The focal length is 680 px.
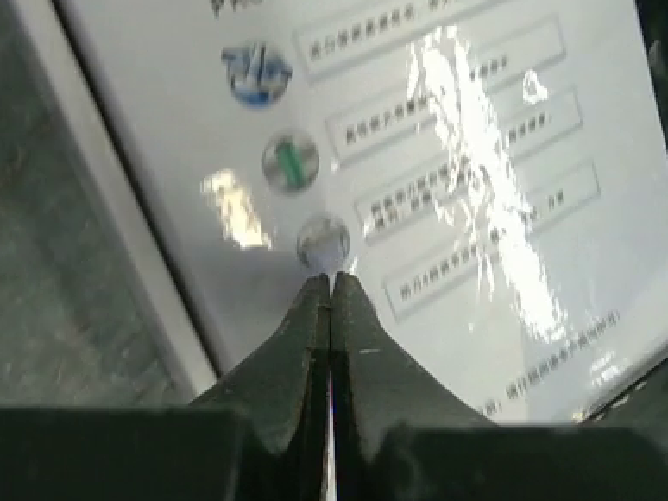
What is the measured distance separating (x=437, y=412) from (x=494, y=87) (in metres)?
0.117

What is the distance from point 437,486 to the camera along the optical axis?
34mm

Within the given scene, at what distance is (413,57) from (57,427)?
143mm

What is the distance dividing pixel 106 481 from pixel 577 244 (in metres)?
0.187

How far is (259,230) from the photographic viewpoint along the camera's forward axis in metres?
0.153

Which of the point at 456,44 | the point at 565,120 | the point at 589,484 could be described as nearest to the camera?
the point at 589,484

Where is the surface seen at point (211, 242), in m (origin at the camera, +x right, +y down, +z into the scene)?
(-0.027, -0.002, 0.149)

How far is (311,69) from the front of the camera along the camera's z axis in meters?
0.151

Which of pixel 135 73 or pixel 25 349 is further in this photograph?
pixel 25 349

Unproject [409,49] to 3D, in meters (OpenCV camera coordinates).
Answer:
(0.019, -0.049, 0.162)

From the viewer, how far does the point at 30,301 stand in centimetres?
19.7

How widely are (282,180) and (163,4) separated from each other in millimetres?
45

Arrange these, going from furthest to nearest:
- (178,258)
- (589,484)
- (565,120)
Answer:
(565,120) → (178,258) → (589,484)

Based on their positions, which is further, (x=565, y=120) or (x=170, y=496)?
(x=565, y=120)

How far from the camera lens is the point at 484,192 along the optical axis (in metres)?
0.182

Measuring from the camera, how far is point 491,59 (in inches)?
6.87

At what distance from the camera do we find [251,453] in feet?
0.143

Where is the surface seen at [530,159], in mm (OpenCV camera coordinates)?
(55, -26, 188)

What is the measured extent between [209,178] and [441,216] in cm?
6.3

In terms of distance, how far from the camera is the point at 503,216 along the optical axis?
0.611ft

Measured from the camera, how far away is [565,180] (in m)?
0.195

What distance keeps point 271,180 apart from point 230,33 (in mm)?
33
